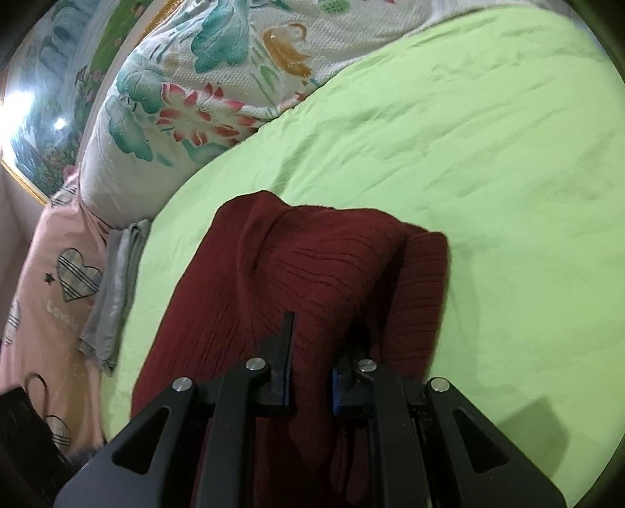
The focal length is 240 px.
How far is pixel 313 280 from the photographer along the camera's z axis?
0.384 ft

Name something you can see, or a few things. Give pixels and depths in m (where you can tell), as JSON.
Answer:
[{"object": "pink heart-print cloth", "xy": [58, 281]}, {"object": "bed", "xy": [488, 128], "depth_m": 0.133}, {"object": "sweater", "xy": [297, 281], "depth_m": 0.127}, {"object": "floral quilt", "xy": [218, 78], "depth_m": 0.352}]

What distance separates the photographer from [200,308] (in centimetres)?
16.3

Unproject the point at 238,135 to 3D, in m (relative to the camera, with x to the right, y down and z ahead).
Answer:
(-0.155, -0.262, 0.457)

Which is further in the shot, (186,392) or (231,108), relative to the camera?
(231,108)

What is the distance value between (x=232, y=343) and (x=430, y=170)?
0.183m

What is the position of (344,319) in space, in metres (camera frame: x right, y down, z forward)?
(0.014, 0.026, 0.098)

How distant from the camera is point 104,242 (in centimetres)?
67.9

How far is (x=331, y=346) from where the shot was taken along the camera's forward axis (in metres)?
0.092

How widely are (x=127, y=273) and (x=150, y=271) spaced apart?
15.9 centimetres

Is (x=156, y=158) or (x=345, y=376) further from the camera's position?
(x=156, y=158)

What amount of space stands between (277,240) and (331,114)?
218mm

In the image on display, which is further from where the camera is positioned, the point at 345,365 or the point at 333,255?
the point at 333,255

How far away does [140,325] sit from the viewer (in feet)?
1.421

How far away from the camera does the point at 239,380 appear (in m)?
0.072

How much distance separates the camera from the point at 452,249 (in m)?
0.122

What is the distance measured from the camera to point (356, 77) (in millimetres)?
292

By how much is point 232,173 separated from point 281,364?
1.343 feet
